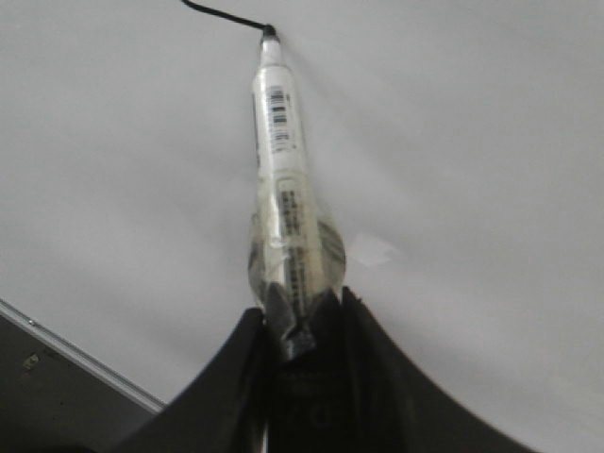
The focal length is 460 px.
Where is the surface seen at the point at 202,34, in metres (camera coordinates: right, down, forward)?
(-0.048, -0.085, 0.216)

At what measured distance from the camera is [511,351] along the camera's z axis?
20.0cm

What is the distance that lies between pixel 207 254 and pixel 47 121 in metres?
0.111

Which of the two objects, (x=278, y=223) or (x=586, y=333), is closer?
(x=278, y=223)

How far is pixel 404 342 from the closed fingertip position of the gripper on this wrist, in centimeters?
10.7

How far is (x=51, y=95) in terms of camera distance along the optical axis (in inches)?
9.56

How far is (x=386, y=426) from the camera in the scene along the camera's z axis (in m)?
0.066

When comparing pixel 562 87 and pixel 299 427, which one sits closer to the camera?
pixel 299 427

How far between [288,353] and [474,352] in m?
0.142

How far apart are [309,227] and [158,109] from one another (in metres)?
0.143

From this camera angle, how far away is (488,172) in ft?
0.653

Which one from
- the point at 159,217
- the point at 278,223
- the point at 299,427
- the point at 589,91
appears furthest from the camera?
the point at 159,217

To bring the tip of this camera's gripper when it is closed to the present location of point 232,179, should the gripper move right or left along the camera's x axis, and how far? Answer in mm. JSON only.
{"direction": "left", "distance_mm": 36}

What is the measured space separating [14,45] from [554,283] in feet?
0.947

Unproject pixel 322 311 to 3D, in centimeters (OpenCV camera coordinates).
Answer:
(0.4, 2.2, 10.5)

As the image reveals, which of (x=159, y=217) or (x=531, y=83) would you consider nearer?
(x=531, y=83)

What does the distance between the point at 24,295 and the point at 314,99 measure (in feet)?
0.688

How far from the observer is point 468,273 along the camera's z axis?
20.2 cm

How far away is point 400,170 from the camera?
207 mm

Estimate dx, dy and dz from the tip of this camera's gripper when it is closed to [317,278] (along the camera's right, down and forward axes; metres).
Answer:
(0.002, -0.017, -0.007)

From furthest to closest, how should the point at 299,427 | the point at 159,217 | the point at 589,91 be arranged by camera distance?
the point at 159,217
the point at 589,91
the point at 299,427

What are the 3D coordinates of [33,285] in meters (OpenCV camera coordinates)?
(-0.158, 0.040, 0.271)

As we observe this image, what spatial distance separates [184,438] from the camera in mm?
64

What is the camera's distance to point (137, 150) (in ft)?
0.764

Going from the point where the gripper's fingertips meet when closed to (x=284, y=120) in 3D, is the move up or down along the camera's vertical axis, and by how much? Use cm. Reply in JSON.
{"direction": "up", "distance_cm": 6.1}

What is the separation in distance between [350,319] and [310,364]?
1.3 centimetres

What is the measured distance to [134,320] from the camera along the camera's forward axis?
0.840ft
